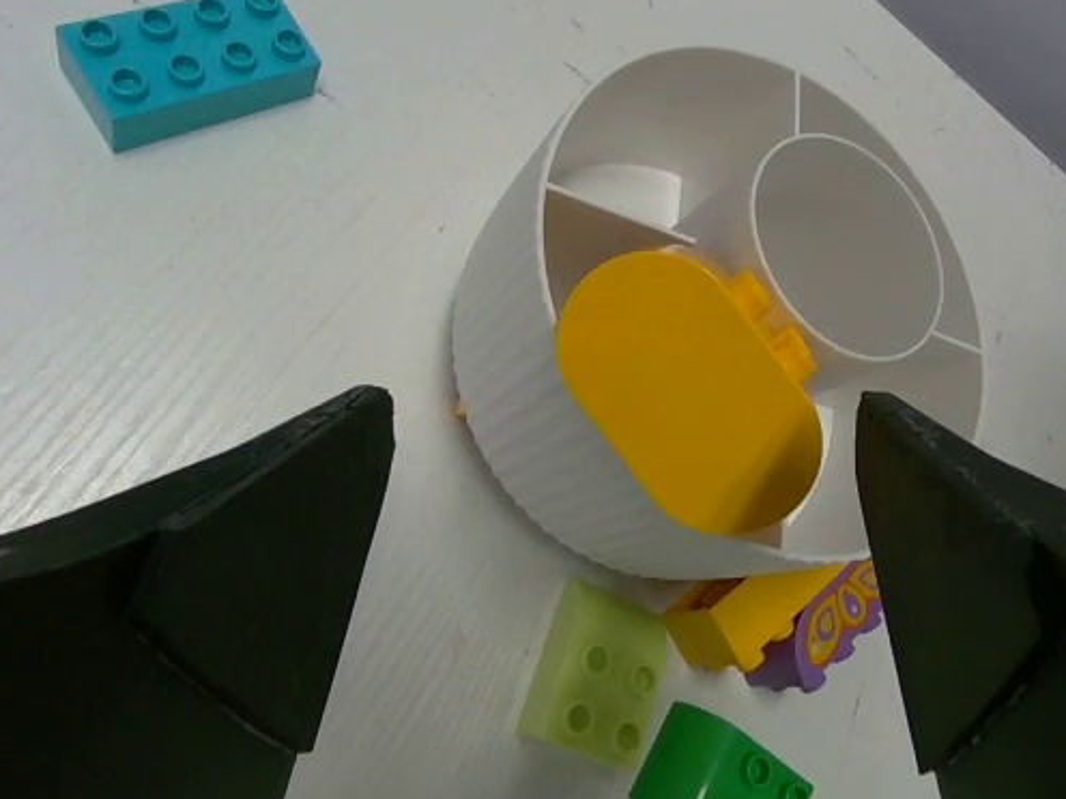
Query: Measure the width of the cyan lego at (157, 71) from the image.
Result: That'd be about 36 millimetres.
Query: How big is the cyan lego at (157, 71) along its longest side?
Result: It comes to about 63 millimetres.
